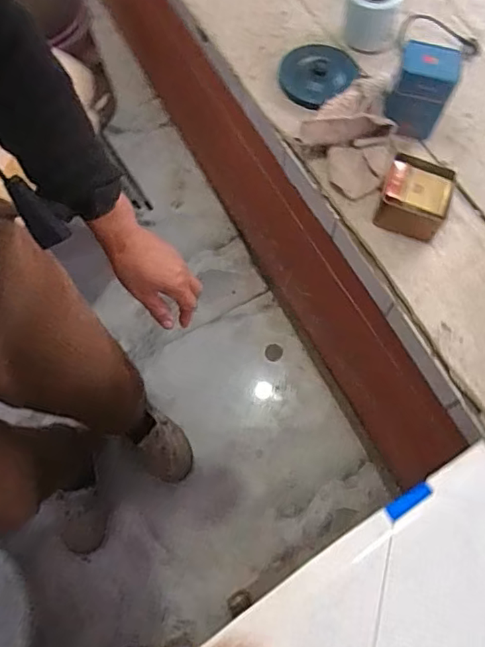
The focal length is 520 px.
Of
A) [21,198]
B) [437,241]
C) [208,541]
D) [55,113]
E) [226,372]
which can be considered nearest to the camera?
[55,113]

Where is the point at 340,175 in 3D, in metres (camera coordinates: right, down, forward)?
(0.143, -0.217, 0.730)

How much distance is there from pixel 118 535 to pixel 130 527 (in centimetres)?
2.7

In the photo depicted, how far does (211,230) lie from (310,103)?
2.280 feet

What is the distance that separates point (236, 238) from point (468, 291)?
0.824 meters

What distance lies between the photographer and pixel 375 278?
723mm

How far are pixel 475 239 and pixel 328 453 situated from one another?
0.703 m

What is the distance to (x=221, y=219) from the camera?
1441 mm

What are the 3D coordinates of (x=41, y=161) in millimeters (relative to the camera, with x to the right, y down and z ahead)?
(-174, -145, 474)

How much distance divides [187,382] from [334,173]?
0.781 metres

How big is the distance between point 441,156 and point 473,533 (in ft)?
1.747

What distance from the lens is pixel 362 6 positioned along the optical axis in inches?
29.89

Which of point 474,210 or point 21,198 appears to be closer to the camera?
point 21,198

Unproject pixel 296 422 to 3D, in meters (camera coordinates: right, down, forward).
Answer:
(0.136, 0.225, 1.296)

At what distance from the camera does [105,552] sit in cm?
123.5

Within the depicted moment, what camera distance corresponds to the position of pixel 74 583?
1222 mm

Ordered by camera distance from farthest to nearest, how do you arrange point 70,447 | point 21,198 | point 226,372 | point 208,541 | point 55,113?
point 226,372
point 208,541
point 70,447
point 21,198
point 55,113

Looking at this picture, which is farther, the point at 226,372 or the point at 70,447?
the point at 226,372

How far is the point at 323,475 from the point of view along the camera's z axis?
1260 mm

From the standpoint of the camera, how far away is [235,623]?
1.701 feet

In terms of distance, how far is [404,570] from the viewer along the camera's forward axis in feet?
1.679

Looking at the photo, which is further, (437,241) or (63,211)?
(437,241)

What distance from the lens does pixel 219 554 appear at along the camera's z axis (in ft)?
3.939
